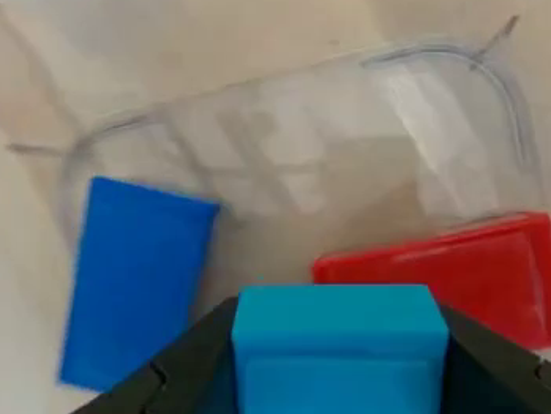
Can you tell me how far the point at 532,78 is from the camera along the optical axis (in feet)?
0.468

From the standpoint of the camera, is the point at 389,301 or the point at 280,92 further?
the point at 280,92

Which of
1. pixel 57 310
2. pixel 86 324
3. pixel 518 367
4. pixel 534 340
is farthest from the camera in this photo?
pixel 57 310

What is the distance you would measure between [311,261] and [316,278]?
1.4 cm

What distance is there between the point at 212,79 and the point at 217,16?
0.019 meters

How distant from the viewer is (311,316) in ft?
0.272

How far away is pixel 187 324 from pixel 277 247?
3.5cm

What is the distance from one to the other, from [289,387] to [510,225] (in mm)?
81

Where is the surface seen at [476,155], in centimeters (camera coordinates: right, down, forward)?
(5.7, -1.5, 14.6)

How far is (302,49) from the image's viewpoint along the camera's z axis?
15.3cm

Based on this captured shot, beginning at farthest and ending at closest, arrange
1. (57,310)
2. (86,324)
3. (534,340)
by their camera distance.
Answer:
(57,310) → (86,324) → (534,340)

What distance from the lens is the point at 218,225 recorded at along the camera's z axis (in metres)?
0.160

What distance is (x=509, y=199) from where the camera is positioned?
0.476ft

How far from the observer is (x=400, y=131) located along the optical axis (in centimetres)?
14.9

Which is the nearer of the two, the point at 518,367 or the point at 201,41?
the point at 518,367

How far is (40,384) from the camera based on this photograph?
0.571 ft

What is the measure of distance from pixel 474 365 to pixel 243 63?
0.369ft

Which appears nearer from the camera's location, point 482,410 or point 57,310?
point 482,410

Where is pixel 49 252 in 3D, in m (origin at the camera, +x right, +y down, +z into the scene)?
(-0.075, 0.015, 0.170)

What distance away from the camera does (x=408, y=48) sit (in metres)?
0.148

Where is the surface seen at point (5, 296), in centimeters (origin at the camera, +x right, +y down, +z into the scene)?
(-9.2, 3.0, 17.4)

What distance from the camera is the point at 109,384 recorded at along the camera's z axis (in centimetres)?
14.7

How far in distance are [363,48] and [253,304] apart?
0.093m
